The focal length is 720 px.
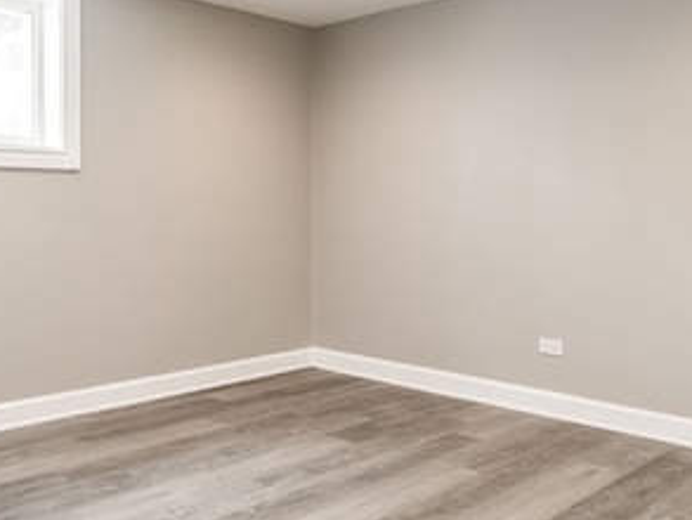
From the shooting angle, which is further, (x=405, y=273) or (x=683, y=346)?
(x=405, y=273)

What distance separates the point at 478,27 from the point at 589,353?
1989 mm

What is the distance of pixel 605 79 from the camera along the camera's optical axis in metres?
3.97

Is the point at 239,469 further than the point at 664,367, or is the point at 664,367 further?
the point at 664,367

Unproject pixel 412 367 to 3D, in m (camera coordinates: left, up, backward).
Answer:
(-0.41, -0.69, -4.84)

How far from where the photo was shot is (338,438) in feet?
12.2

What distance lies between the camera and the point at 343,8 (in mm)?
4735

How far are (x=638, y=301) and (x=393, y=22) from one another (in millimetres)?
2308

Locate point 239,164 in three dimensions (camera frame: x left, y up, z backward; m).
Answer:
(0.73, 0.65, -4.81)

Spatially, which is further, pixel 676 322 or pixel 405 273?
pixel 405 273

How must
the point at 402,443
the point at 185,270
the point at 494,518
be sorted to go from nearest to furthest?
the point at 494,518
the point at 402,443
the point at 185,270

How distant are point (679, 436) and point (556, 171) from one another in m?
1.47

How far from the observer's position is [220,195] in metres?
4.70

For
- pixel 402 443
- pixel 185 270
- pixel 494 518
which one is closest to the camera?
pixel 494 518

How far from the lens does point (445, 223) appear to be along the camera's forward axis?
4.64 m

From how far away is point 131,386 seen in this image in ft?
13.8

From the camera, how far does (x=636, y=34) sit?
3849mm

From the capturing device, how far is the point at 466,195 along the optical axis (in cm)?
453

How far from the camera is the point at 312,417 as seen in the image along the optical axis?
410 cm

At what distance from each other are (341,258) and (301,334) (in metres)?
0.64

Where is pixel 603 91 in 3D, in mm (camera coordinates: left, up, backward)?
(-1352, 911, -3983)

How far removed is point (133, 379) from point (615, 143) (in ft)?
9.84

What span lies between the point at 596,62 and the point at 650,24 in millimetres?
312
